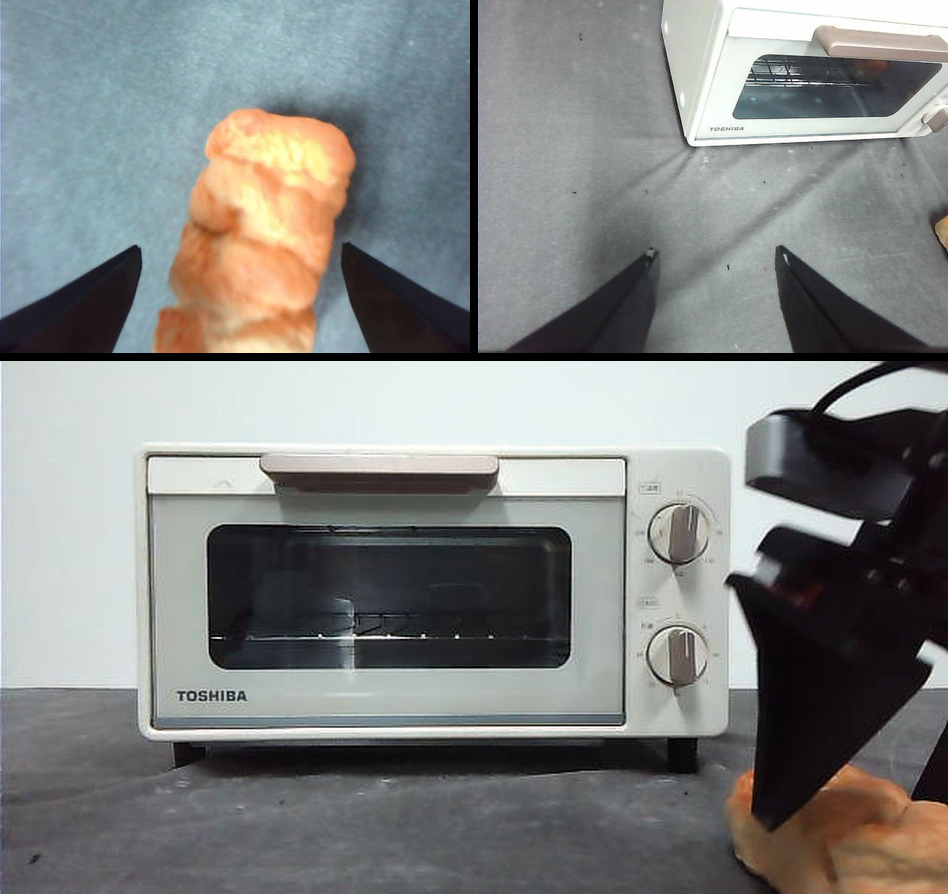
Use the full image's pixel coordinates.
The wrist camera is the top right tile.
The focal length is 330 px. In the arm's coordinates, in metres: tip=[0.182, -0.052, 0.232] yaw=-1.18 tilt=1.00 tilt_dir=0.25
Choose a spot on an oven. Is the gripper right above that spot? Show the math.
Oven: at (720, 96)
Going straight down, the gripper lands at: (668, 352)
Gap right in the picture ~ 0.022 m
Gap up in the picture ~ 0.204 m
Picture right, in the arm's axes = (cos(yaw), sin(yaw)) = (cos(-1.18), sin(-1.18)) = (0.381, -0.925)
Picture up, in the arm's axes = (-sin(yaw), cos(yaw)) = (0.925, 0.381)
Move = gap right * picture right + gap up * picture up = 0.022 * (0.381, -0.925) + 0.204 * (0.925, 0.381) = (0.197, 0.057) m
Target = tip + move = (0.182, -0.052) + (0.197, 0.057) = (0.379, 0.005) m
Distance to move = sqrt(0.197**2 + 0.057**2) = 0.205 m
Lined up (within 0.02 m)? 0.205 >= 0.02, so no
